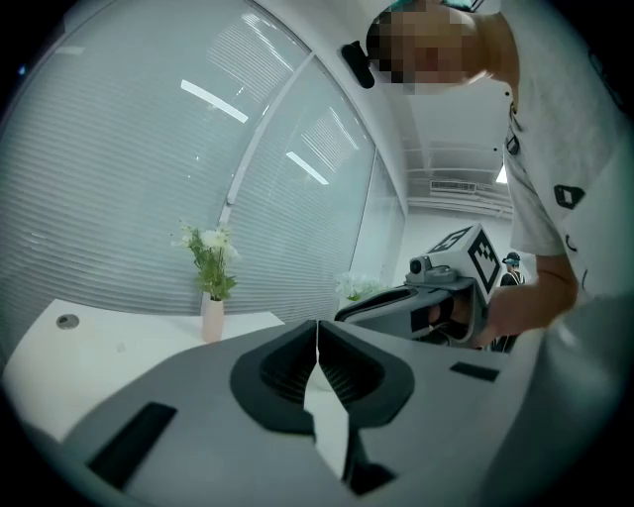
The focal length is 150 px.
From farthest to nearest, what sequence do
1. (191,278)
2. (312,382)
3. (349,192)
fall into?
1. (349,192)
2. (191,278)
3. (312,382)

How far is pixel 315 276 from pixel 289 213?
455 mm

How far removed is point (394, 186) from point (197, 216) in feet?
7.81

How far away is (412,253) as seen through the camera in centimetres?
290.9

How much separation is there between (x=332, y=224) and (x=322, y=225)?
106mm

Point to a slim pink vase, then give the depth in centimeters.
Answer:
(212, 320), 32.3 centimeters

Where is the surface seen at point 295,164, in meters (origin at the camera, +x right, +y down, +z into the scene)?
(-0.108, -0.470, 0.710)

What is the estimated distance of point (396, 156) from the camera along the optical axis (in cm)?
193.0

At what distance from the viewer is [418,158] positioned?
7.537 ft

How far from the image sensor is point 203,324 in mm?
319

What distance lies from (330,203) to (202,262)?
0.82m

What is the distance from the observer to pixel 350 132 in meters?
0.99

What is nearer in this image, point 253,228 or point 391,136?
point 253,228

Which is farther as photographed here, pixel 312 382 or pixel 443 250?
pixel 312 382

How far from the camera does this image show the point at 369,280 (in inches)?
11.45

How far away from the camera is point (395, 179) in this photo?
1986mm

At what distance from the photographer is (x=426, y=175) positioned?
254.6cm

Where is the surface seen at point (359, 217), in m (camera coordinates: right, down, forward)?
(0.383, -0.333, 1.288)
